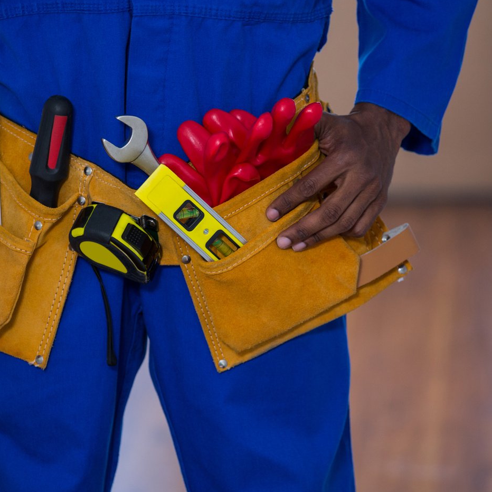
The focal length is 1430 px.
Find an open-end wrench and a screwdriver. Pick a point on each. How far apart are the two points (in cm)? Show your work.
Open-end wrench: pixel (134, 145), depth ≈ 131.0 cm
Screwdriver: pixel (51, 150), depth ≈ 132.4 cm
Difference in the image plane ≈ 7.7 cm
Depth difference = 132.4 − 131.0 = 1.4 cm
Straight-line distance = √(difference in the image plane² + depth difference²) = √(7.7² + 1.4²) = 7.8 cm
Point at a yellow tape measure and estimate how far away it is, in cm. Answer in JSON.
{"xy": [116, 240], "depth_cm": 129.9}
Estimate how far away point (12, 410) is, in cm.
136.7
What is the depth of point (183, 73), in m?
1.335
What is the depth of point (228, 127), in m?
1.299
